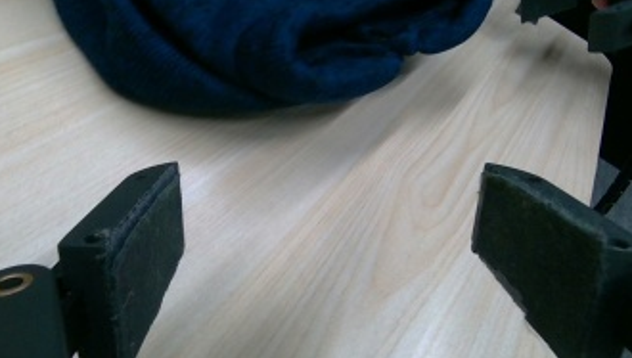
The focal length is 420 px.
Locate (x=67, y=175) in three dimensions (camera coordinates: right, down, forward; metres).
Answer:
(-0.080, -0.001, 0.129)

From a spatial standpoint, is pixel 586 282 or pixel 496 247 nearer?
pixel 586 282

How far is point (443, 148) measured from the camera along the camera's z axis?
0.209 meters

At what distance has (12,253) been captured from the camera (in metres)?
0.110

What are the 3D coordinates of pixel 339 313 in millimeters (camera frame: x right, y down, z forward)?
(7, 43, 137)

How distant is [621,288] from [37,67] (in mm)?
181

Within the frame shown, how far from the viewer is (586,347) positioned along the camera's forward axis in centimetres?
6.8

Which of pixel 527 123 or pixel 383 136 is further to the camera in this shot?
pixel 527 123

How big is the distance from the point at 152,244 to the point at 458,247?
131 millimetres

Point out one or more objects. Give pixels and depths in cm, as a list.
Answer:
- garment (269, 10): 15.5 cm

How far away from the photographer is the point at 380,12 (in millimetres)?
179

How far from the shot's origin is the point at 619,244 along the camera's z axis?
0.065 m

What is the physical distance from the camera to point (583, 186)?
234 millimetres

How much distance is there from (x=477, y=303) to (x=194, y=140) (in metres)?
0.123

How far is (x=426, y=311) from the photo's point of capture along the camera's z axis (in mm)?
149

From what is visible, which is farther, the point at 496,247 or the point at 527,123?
the point at 527,123

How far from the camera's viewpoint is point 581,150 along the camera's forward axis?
0.257 meters
